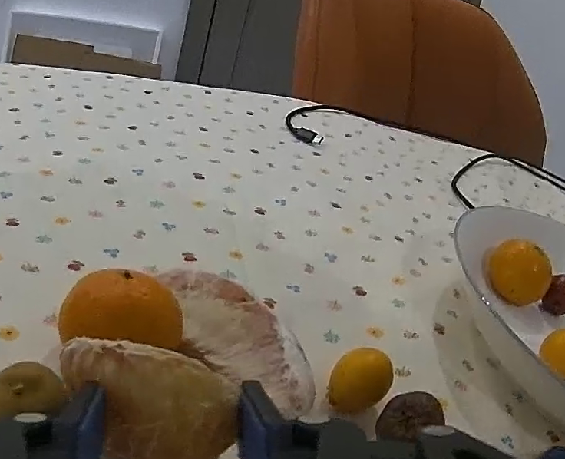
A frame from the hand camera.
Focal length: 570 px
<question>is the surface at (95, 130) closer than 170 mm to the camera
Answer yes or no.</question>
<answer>No.</answer>
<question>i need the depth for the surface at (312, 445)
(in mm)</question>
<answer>104 mm.</answer>
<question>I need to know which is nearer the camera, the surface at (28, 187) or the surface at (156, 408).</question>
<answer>The surface at (156, 408).</answer>
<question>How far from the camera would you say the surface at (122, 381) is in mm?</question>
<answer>137 mm.</answer>
